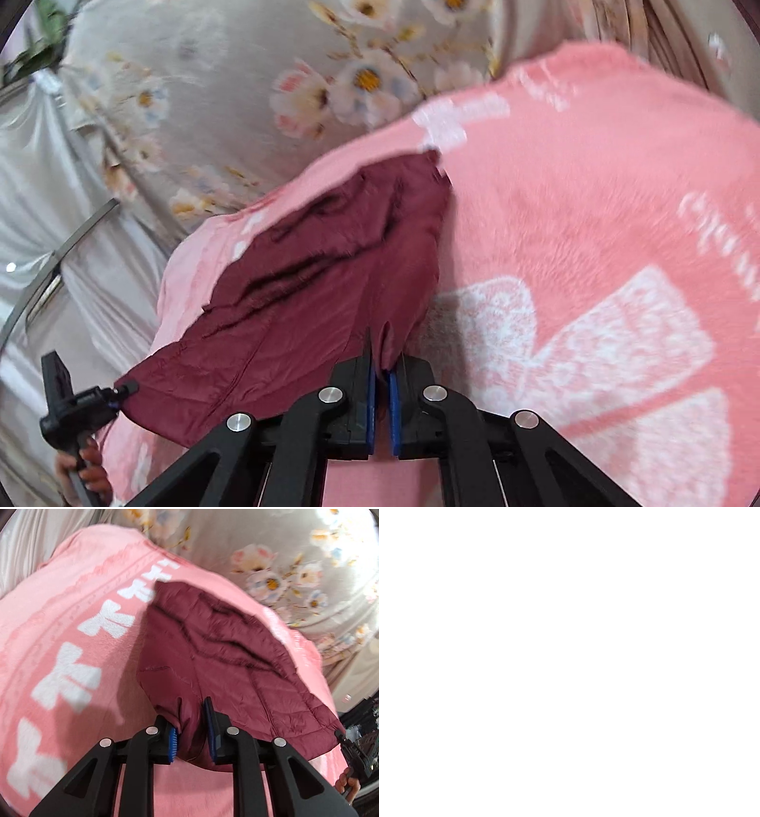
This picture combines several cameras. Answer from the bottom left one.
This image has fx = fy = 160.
Tell me the distance from the viewpoint to the spot at pixel (133, 656). -> 23.8 cm
Need the farther of the spot at pixel (105, 562) and the spot at pixel (107, 669) from the camera. -> The spot at pixel (105, 562)
Give the 3D distance separating the grey floral sheet at pixel (280, 548) and the spot at pixel (225, 541). -> 24.8 cm
depth from camera for the spot at pixel (65, 616) -> 21.2 cm
Between the spot at pixel (122, 615) and the grey floral sheet at pixel (280, 548), what's closest to the camera? -> The spot at pixel (122, 615)
How far off is the spot at pixel (120, 543) from whoever took this picture? -> 38.8 cm
In the actual world, the spot at pixel (105, 562) is how far from the spot at pixel (133, 656)? -> 35.1 cm
Could you estimate how far the spot at pixel (225, 541) is from the camera? -> 48.6 cm
